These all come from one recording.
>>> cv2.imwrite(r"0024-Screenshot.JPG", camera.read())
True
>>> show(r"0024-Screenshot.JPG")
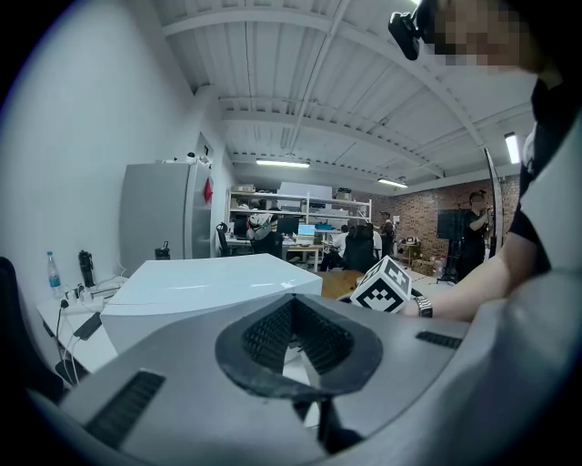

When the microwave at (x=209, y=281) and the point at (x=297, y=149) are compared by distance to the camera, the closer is the microwave at (x=209, y=281).
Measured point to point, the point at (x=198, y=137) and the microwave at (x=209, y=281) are 1.7m apart.
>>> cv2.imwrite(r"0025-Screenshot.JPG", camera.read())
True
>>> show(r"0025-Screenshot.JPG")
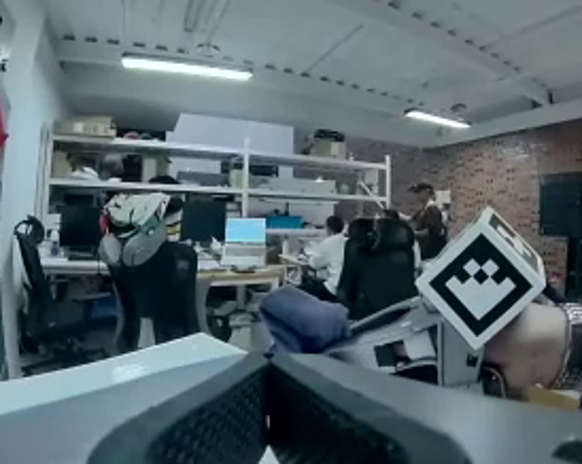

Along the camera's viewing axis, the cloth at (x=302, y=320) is 0.3m out.
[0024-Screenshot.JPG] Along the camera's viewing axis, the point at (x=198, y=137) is 1.2m out.
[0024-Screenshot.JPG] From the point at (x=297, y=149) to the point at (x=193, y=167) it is 2.8m.
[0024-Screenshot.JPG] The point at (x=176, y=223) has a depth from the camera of 0.7m.
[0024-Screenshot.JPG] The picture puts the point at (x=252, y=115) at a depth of 1.8m.
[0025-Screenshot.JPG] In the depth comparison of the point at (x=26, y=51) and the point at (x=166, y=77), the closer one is the point at (x=26, y=51).
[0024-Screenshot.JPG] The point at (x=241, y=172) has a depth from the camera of 3.6m.
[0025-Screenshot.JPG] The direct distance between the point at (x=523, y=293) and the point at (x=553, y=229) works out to 4.0m.
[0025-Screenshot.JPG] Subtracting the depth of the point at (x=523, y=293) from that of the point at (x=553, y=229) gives 2.9m.
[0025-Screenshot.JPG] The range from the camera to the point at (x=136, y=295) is 1.4m.
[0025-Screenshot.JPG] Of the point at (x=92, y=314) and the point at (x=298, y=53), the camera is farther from the point at (x=298, y=53).
